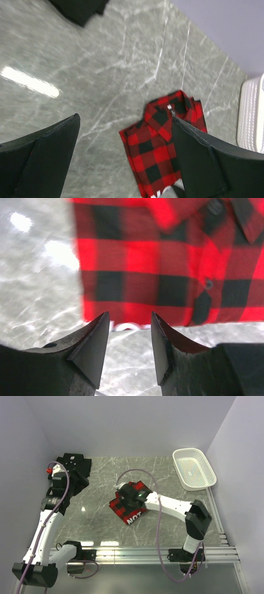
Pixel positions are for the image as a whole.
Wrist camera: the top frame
Q1. What is the forward (approach-axis) distance from the jaw tips to the black shirt near (80, 8)?
A1. roughly 29.1 centimeters

Q2. Give me the fingertip distance to the plaid shirt near (158, 152).
A2. roughly 30.2 centimeters

Q3. Does reaching the black shirt near (80, 8) mean moving the hand left or right?
A3. left

